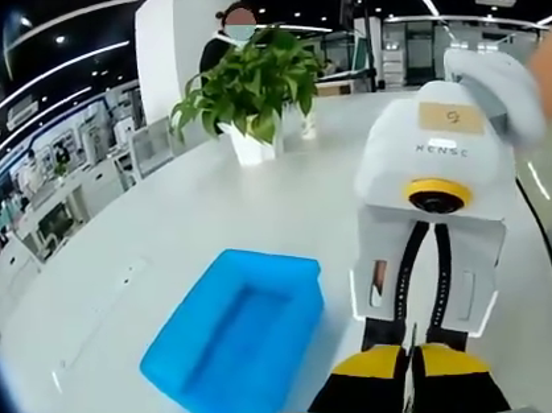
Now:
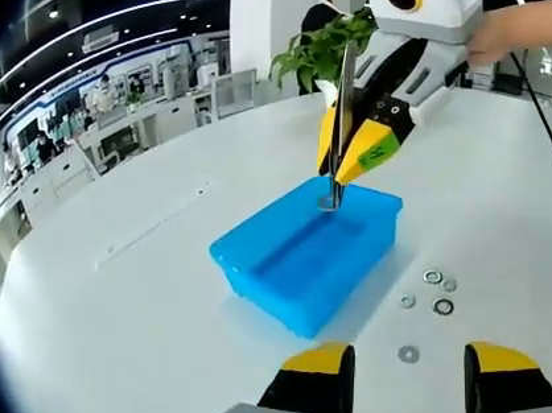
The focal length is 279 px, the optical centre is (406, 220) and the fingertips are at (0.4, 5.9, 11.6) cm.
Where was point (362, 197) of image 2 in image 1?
[277, 266]
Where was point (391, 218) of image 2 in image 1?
[312, 284]
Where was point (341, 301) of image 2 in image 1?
[283, 394]
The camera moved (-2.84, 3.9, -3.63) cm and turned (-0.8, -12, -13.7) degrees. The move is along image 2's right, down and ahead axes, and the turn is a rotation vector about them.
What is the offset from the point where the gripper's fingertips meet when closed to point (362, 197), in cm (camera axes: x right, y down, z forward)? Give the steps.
In image 1: (277, 266)
Lens distortion: large, but it has little effect on this depth
Corrected for the turn = (277, 266) rotated by (0.8, 12, 13.7) degrees = (336, 236)
Shift in y = 236 − 197 = 39 px
Pixels from centre = 236 − 220 = 16 px
Depth = (focal length × move down − pixels from centre × move ahead) ÷ shift = (279 × 3.9 − 16 × (-3.63)) ÷ 39 = (1088.1 − (-58.08)) ÷ 39 = 1146.18 ÷ 39 = 29.4 cm
Right of the camera = (x − centre x) × depth ÷ focal length = (362 − 406) × 29.4 ÷ 279 = -4.6 cm
Down from the camera = (y − centre y) × depth ÷ focal length = (197 − 220) × 29.4 ÷ 279 = -2.4 cm
From the fingertips = (right, down, depth) − fingertips = (-4.6, -2.4, 29.4) − (0.4, 5.9, 11.6) = (-5.0, -8.3, 17.8) cm
Between the fingers? no
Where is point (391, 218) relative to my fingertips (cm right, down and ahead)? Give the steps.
In image 1: (312, 284)
Lens distortion: small
Corrected for the turn = (312, 284) rotated by (0.8, 12, 13.7) degrees = (362, 261)
Shift in y = 261 − 218 = 43 px
Pixels from centre = 261 − 220 = 41 px
Depth = (focal length × move down − pixels from centre × move ahead) ÷ shift = (279 × 3.9 − 41 × (-3.63)) ÷ 43 = (1088.1 − (-148.83)) ÷ 43 = 1236.93 ÷ 43 = 28.8 cm
Right of the camera = (x − centre x) × depth ÷ focal length = (391 − 406) × 28.8 ÷ 279 = -1.5 cm
Down from the camera = (y − centre y) × depth ÷ focal length = (218 − 220) × 28.8 ÷ 279 = -0.2 cm
From the fingertips = (right, down, depth) − fingertips = (-1.5, -0.2, 28.8) − (0.4, 5.9, 11.6) = (-1.9, -6.1, 17.2) cm
Between the fingers? no
